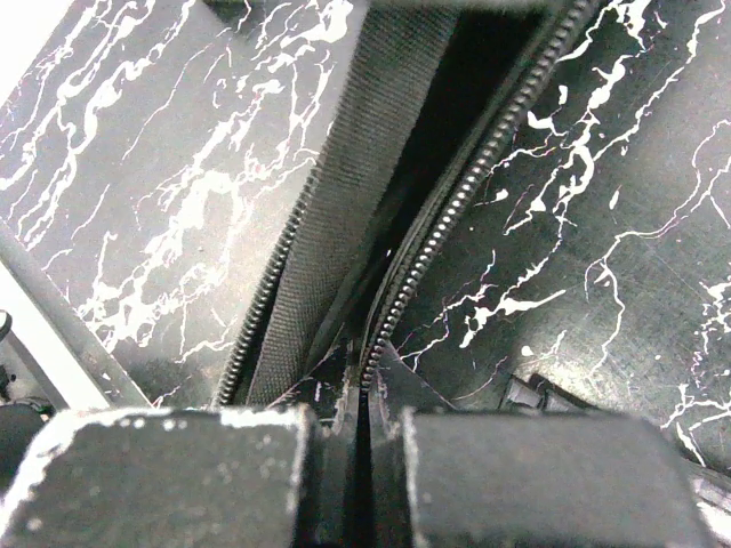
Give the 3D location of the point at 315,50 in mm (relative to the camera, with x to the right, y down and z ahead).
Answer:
(-38, -159, 311)

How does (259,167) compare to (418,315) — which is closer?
(418,315)

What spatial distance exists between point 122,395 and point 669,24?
1.383ft

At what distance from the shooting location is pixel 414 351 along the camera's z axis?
10.39 inches

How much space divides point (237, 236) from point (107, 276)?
0.116m

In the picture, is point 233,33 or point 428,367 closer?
point 428,367

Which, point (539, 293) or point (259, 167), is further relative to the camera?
point (259, 167)

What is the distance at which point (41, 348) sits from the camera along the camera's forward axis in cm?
35.2

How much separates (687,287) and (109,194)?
0.395 m

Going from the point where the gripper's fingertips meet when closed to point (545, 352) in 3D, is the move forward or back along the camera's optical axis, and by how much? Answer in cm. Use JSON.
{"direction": "forward", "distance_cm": 9.4}

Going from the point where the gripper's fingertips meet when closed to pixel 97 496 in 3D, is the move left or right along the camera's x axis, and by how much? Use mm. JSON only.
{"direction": "left", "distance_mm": 17}

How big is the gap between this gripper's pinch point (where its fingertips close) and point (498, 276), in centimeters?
13.1

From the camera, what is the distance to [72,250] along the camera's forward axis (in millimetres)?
354

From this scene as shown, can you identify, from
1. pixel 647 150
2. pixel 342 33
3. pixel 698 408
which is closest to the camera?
pixel 698 408

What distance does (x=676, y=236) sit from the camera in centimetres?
23.1

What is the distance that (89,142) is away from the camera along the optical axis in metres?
0.364

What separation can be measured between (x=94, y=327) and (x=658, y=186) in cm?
38.8

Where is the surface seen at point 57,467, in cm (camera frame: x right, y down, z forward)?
(-2.2, 1.4, 3.2)

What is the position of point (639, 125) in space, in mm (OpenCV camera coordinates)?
(148, -85, 244)

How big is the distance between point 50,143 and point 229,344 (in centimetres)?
25.0

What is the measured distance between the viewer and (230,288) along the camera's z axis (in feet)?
1.005

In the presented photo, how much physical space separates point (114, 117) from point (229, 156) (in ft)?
0.397

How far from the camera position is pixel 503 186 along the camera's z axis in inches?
10.27

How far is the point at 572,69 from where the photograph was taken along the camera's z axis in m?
0.258

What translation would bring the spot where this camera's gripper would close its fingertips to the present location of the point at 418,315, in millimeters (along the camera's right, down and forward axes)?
(31, 2, 117)

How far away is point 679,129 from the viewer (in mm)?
237

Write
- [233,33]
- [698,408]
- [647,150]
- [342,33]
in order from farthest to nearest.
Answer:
1. [233,33]
2. [342,33]
3. [647,150]
4. [698,408]
